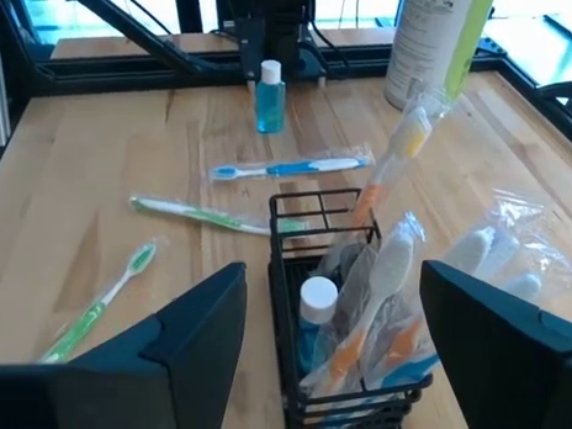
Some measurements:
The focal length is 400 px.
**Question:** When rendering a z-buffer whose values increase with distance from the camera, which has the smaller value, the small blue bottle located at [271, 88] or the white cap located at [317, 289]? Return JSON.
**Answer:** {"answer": "the white cap"}

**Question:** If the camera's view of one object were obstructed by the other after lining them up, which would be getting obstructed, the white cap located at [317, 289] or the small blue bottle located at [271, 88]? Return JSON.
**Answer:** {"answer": "the small blue bottle"}

